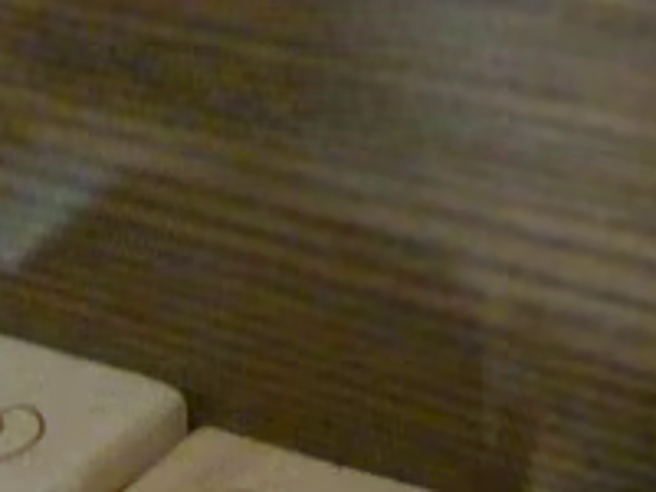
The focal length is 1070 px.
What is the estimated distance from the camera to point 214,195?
0.318 feet

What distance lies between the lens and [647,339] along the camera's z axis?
0.268 feet

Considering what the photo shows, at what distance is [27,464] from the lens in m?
0.10

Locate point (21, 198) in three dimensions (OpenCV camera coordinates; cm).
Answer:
(-2.9, -0.4, 10.9)

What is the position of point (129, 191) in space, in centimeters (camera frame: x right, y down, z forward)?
(-1.7, -0.5, 10.2)

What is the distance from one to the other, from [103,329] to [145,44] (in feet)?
0.10

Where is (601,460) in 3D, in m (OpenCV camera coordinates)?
(0.023, 0.018, 0.088)

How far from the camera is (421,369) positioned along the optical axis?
93mm

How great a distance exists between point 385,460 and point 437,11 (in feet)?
0.14

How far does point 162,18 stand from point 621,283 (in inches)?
1.73

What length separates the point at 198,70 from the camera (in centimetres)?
9.3

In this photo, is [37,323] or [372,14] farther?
[37,323]

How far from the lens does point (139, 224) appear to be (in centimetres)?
10.3

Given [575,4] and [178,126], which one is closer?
[575,4]

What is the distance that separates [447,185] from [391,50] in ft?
0.04

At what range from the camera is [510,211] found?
8.4 cm

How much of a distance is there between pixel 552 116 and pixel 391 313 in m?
0.02

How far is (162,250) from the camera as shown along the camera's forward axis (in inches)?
4.03

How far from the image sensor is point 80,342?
0.11 m

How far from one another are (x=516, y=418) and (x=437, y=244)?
0.055ft
